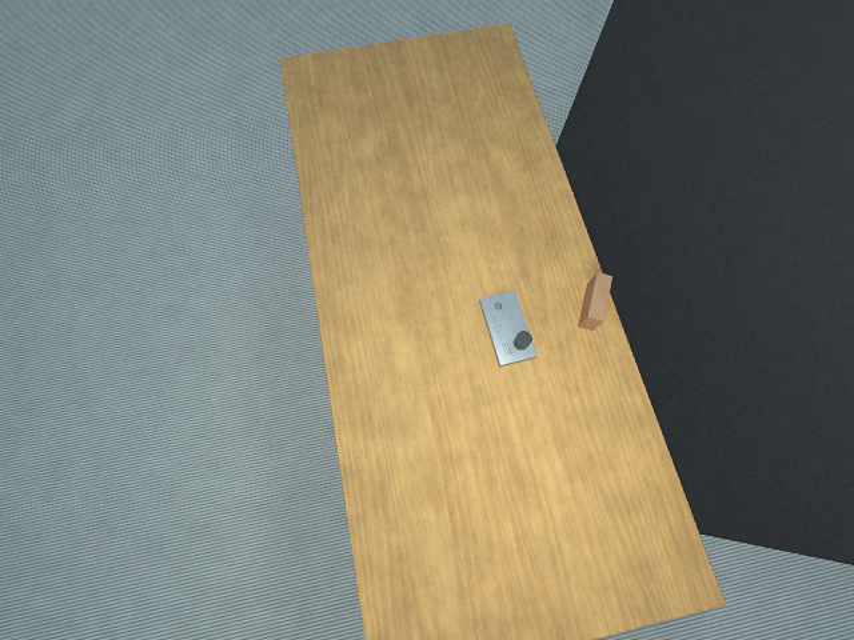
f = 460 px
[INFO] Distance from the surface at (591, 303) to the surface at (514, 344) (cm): 16cm
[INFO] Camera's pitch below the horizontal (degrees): 71°
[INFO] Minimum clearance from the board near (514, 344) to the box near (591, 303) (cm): 10cm
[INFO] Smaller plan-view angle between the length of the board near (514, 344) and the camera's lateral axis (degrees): 76°
